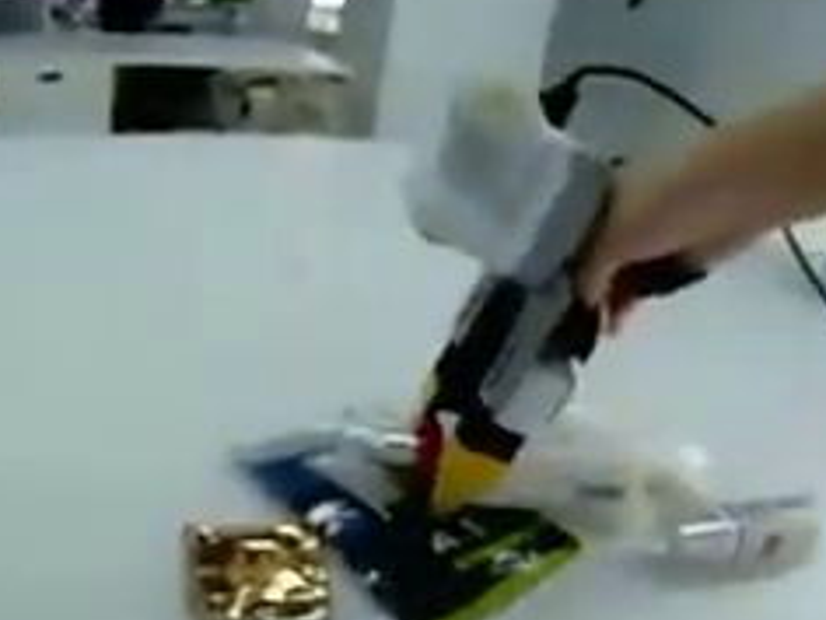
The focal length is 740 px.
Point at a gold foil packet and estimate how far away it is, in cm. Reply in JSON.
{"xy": [253, 572], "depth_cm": 32.3}
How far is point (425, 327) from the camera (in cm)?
56.6
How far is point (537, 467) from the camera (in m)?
0.385
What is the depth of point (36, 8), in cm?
287.4
